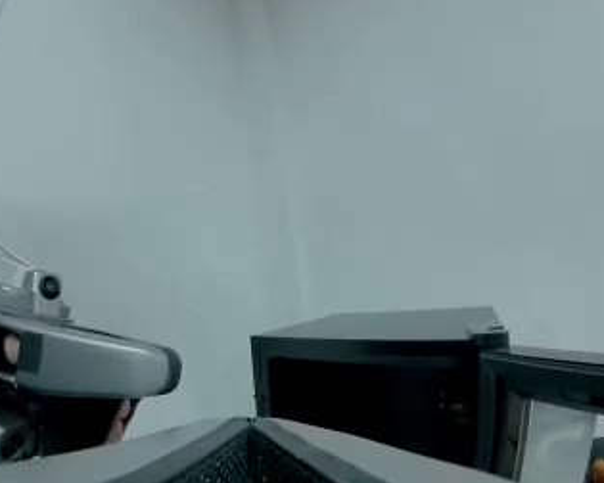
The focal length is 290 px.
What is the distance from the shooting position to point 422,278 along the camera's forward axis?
0.81m

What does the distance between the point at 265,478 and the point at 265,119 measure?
3.951 ft

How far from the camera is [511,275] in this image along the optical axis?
704 millimetres

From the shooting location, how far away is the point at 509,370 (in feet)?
0.73

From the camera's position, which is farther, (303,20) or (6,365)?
(303,20)

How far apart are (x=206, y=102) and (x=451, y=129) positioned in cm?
81.1

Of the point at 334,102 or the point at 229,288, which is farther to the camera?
the point at 334,102

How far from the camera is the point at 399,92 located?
0.91m

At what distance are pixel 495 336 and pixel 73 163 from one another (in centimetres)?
85.1

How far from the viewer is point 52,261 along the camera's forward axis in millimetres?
486

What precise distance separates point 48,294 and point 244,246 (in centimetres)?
80.0

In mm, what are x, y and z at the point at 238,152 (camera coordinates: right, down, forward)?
(-225, -333, 1043)

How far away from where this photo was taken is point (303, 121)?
1.06 meters

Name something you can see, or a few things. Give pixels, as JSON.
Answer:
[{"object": "fridge", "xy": [384, 370]}]

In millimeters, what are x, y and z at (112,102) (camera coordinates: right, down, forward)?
(-514, -413, 683)

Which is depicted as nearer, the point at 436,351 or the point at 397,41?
the point at 436,351

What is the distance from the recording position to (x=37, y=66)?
20.30 inches

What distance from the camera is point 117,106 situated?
0.70 m
